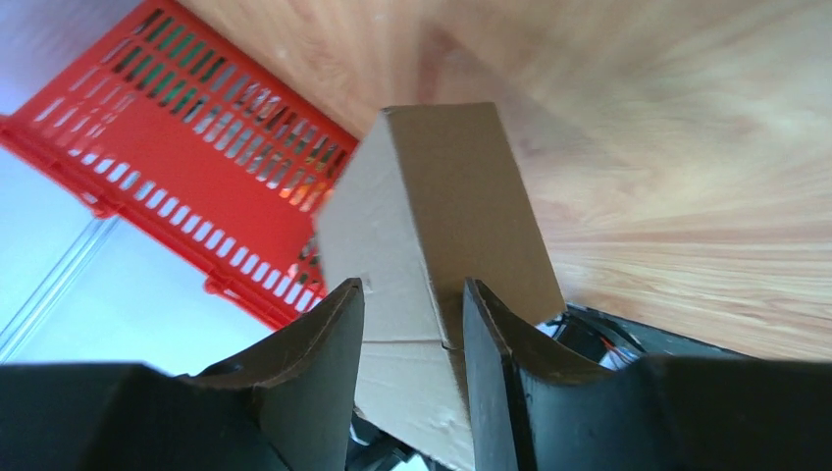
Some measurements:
Picture-wise, does getting the box at pixel (426,218) to the red basket at pixel (188,147) require moving it down or up?
Answer: up
Compared to the box at pixel (426,218), does the red basket at pixel (188,147) lie to the left or the right in this wrist-camera image?
Answer: left
The red basket at pixel (188,147) is where the box at pixel (426,218) needs to go. Does it have to move closer to the camera or farther from the camera?
Answer: farther
